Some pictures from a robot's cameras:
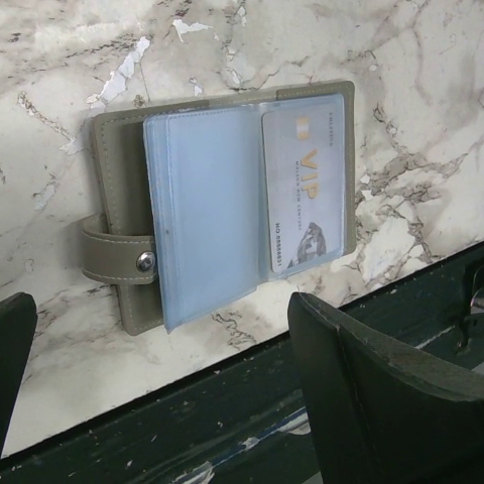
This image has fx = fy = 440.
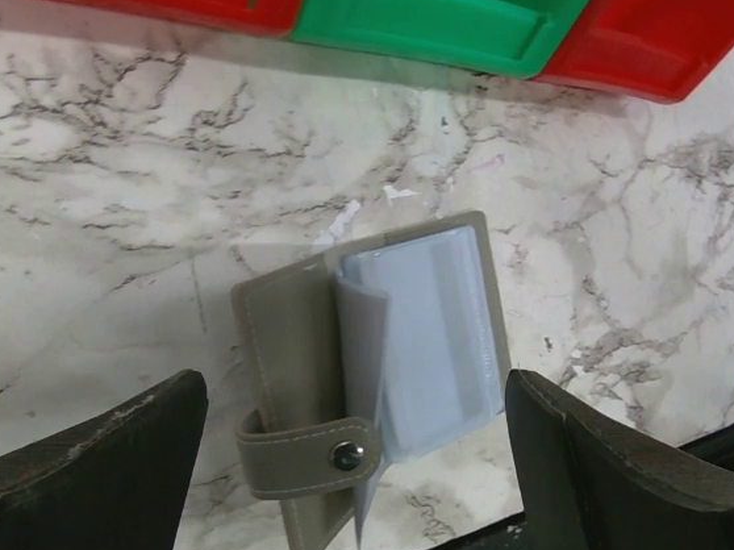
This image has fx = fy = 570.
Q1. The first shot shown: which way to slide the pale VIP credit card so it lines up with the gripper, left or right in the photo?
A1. Left.

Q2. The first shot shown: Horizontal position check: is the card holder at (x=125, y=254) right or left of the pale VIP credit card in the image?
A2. Left.

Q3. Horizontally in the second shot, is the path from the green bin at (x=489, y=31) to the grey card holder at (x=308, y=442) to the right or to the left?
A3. Left.

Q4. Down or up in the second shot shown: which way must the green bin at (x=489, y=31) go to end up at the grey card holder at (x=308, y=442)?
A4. Down.

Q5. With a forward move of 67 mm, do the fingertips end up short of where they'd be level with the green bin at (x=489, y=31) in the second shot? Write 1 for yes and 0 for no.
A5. 1

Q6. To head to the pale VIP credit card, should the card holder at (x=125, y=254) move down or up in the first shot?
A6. Up.

